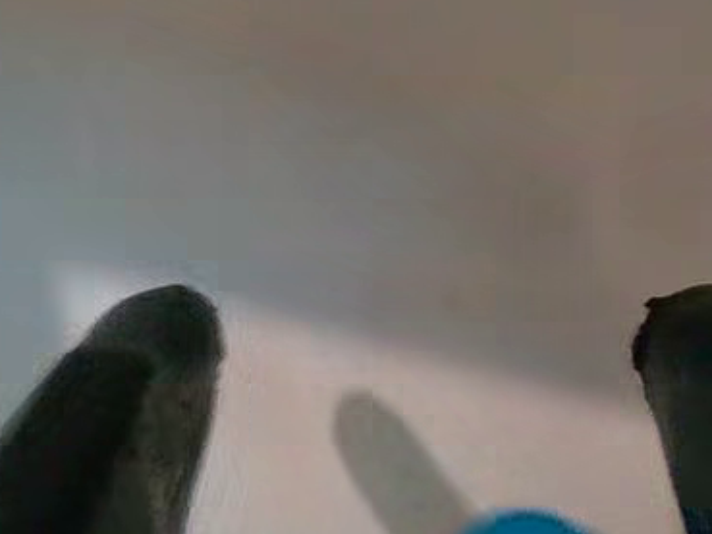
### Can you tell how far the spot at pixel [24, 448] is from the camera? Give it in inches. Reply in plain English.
The range from the camera to the spot at pixel [24, 448] is 2.5 in.

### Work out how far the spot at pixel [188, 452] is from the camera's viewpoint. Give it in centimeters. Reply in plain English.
Seen from the camera, the spot at pixel [188, 452] lies at a depth of 8.2 cm.

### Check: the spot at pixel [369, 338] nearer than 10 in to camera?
yep

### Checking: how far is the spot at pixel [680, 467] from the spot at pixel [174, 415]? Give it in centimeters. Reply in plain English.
The segment joining the spot at pixel [680, 467] and the spot at pixel [174, 415] has a length of 5.7 cm.

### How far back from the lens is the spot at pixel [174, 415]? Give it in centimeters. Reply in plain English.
The spot at pixel [174, 415] sits 7.8 cm from the camera.

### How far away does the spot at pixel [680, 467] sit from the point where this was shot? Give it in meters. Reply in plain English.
Seen from the camera, the spot at pixel [680, 467] lies at a depth of 0.088 m.

